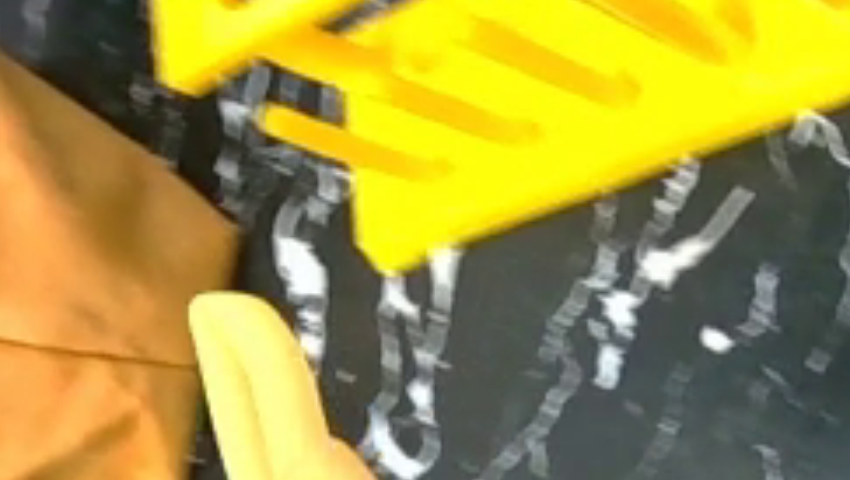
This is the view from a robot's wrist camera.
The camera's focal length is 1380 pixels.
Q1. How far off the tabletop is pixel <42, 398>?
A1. 5.9 centimetres

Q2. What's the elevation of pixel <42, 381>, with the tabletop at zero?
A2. 6.1 centimetres

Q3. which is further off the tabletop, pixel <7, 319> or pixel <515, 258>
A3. pixel <7, 319>

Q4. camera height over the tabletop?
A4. 32.3 centimetres

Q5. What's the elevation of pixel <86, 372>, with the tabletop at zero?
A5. 5.0 centimetres

